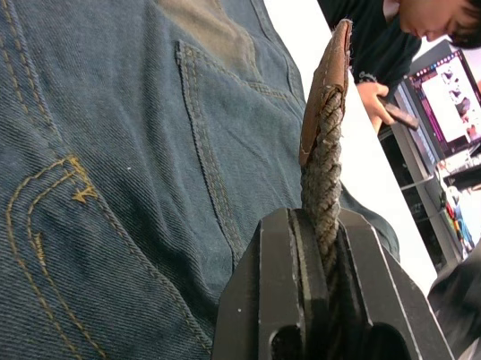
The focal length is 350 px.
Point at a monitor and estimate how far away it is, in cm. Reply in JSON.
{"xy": [453, 112], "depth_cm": 130.6}
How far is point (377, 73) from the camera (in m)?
0.996
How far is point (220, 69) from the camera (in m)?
0.248
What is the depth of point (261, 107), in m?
0.273
